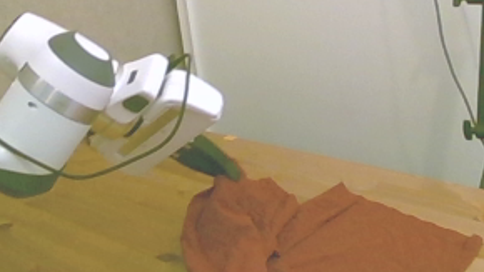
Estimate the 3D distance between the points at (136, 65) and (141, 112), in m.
0.061
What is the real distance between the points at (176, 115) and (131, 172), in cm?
14.9
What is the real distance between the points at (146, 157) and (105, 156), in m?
0.056
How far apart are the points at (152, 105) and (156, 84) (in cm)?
3.1
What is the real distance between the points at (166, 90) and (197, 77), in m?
0.045
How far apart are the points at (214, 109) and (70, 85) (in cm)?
18.1
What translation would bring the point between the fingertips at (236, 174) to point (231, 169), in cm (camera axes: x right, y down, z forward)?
-0.7, -0.9, -1.5
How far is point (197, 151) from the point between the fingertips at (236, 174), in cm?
7.3
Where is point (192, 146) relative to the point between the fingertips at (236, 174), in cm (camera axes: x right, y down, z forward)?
-5.5, -4.5, -4.4
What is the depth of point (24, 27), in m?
0.733
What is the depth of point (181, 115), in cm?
78.3
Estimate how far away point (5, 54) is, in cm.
72.7
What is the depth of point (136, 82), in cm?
76.6
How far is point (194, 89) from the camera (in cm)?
76.8
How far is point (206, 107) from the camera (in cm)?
76.3
